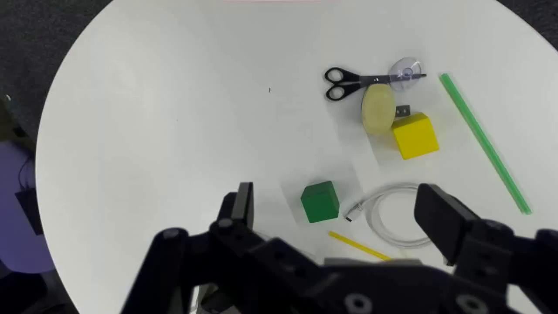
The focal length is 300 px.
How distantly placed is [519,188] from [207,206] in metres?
0.53

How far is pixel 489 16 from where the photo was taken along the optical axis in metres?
0.40

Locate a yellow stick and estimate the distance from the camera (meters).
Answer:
[359,245], 0.547 meters

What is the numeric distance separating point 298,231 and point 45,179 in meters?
0.61

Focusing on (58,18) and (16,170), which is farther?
(58,18)

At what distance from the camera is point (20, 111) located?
5.792ft

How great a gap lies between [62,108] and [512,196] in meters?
0.85

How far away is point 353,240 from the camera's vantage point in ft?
1.80

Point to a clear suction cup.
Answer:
(405, 71)

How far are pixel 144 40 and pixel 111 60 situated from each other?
84mm

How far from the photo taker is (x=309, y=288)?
0.08 m

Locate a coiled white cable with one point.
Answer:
(373,217)

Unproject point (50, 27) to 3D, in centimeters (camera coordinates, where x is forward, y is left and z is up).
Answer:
(154.9, 116.1, 66.9)

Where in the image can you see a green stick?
[486,144]

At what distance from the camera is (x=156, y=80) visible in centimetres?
55.7

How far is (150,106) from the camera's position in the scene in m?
0.58

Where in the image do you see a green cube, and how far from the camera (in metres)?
[320, 203], 0.484 metres

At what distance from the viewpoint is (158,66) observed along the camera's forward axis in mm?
548

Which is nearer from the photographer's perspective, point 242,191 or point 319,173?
point 242,191

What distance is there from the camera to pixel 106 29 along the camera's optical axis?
0.56 meters

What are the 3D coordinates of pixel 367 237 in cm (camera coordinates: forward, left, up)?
(53.9, -16.7, -14.7)

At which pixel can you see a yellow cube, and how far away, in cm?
[416,135], 42.0 cm

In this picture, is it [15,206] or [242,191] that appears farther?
[15,206]
